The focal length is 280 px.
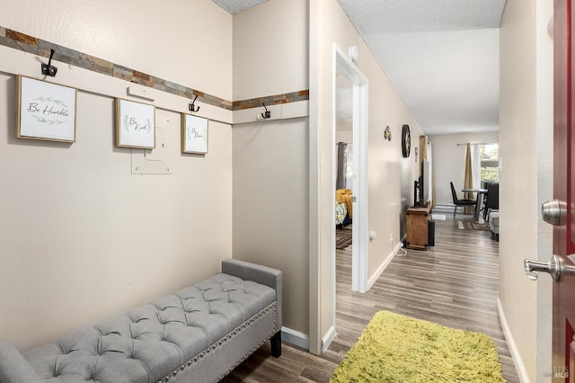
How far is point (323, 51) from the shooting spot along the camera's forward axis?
1.90 m

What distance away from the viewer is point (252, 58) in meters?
2.12

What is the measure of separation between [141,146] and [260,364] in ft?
4.81

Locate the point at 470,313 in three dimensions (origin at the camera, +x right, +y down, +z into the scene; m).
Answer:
(1.55, 1.03, 2.42)

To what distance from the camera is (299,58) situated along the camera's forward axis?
6.27ft

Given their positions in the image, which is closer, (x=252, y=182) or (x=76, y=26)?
(x=76, y=26)

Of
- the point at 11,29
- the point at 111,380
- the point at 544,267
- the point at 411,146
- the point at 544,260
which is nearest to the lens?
the point at 544,267

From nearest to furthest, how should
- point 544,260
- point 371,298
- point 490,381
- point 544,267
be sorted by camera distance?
point 544,267 → point 544,260 → point 490,381 → point 371,298

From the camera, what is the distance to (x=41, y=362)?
40.7 inches

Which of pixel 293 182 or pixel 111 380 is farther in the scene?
pixel 293 182

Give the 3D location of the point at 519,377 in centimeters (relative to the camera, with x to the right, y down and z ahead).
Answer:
(132, 106, 162)

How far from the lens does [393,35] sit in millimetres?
2703

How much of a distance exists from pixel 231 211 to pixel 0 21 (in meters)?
1.55

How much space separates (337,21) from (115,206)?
6.53 feet

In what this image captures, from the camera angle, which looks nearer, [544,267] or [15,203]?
[544,267]

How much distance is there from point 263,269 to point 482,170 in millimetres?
9477

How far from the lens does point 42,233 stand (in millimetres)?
1228

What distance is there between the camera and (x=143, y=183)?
161cm

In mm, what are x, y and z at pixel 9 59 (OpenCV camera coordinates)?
(-1093, -518, 1118)

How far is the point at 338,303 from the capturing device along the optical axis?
2.63m

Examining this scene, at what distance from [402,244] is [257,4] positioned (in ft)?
13.3

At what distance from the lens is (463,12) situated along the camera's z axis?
2309mm

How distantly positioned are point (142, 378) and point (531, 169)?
6.39ft
